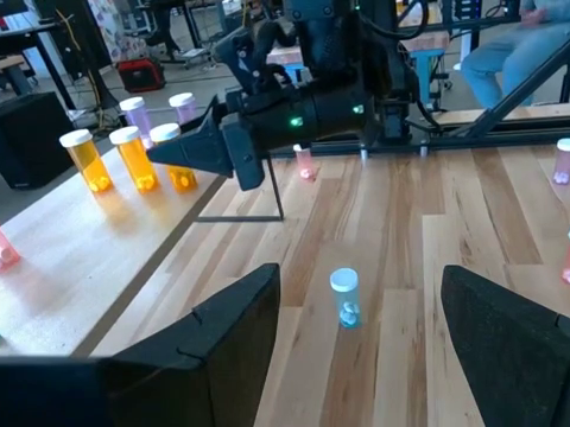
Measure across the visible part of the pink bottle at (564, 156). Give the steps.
Actual size ≈ 6.4 cm
Opposite edges: (558, 182), (569, 139)
Size in the image = √((569 - 558)² + (182 - 139)²) = 44 px
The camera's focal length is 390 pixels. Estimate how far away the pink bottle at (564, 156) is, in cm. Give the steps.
Distance from the camera = focal length × actual size / size in the image = 390 × 6.4 / 44 = 56.7 cm
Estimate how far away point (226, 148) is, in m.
0.309
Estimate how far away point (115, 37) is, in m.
4.764
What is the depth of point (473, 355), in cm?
8.9
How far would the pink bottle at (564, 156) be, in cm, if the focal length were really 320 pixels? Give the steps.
Distance from the camera = focal length × actual size / size in the image = 320 × 6.4 / 44 = 46.5 cm
